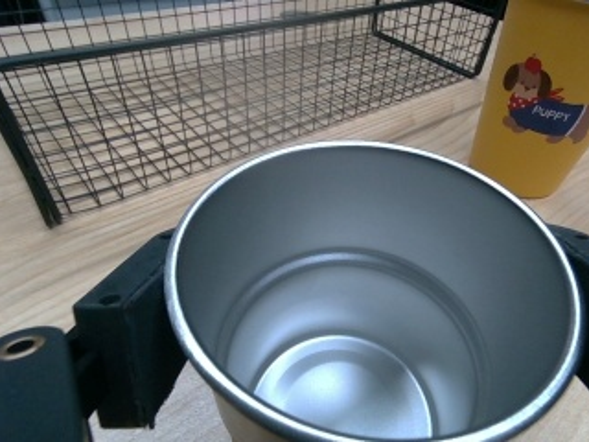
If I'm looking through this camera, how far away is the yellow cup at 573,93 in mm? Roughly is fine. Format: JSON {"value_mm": 186}
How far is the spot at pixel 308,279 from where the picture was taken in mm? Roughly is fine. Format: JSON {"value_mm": 111}
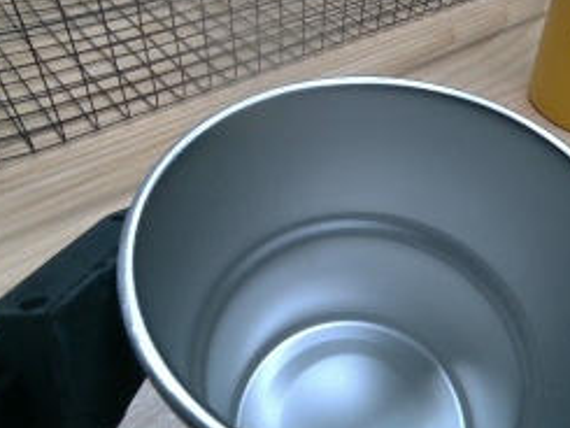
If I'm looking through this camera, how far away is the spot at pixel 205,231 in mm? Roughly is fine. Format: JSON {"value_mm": 88}
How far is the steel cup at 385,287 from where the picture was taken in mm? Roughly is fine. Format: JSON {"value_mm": 114}
